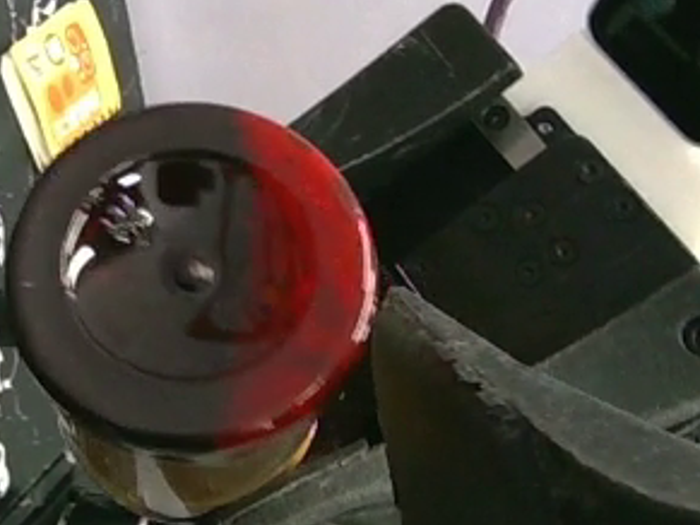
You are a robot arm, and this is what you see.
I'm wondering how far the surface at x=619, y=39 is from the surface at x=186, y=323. 14.5 cm.
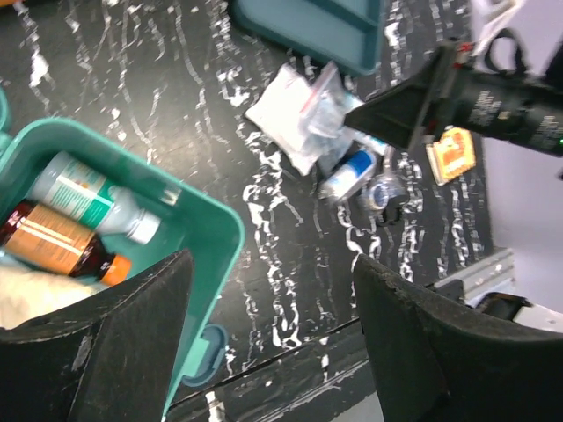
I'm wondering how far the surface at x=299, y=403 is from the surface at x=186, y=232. 27.4 cm.
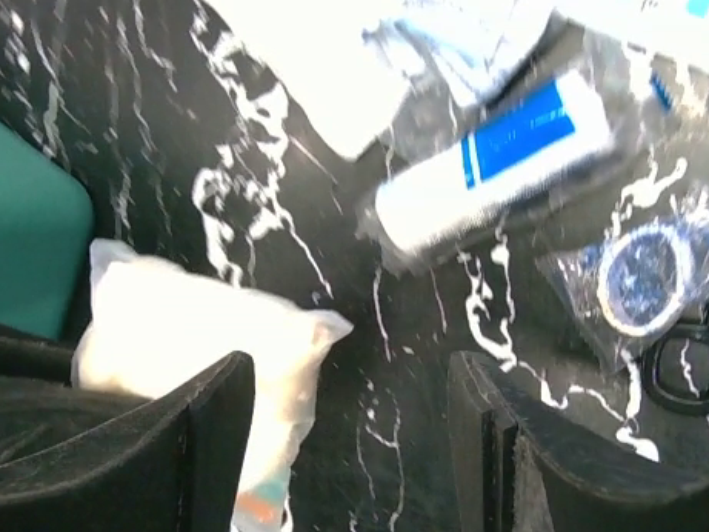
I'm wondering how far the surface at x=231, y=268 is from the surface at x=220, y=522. 19.2 cm.
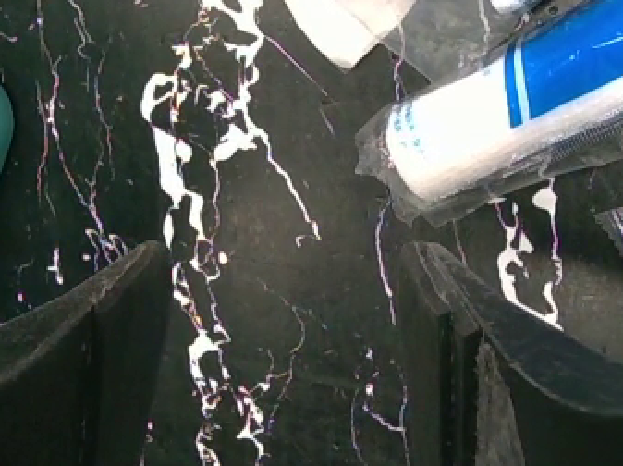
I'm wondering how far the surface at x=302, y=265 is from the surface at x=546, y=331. 17.1 cm.
